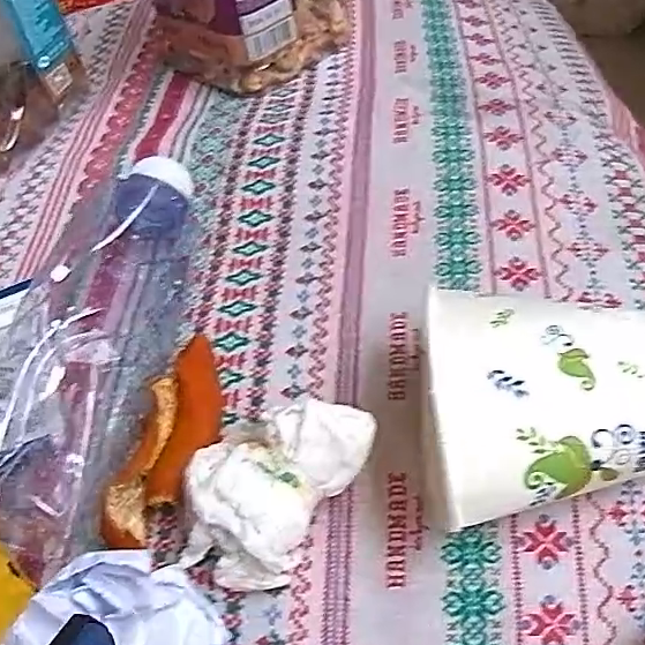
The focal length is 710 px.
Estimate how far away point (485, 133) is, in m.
0.333
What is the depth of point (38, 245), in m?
0.327
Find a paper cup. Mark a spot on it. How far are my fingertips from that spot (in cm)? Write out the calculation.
Where the fingertips would meet: at (416, 622), depth ≈ 12.9 cm
Paper cup: at (547, 404), depth ≈ 20.5 cm
Forward = object depth - fingertip depth = 20.5 - 12.9 = 7.6 cm
Right of the fingertips ≈ 3.9 cm
Down from the fingertips ≈ -4.3 cm
Straight-line distance = √(forward² + right² + down²) = √(7.6² + 3.9² + (-4.3)²) = 9.6 cm
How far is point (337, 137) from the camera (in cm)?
34.2
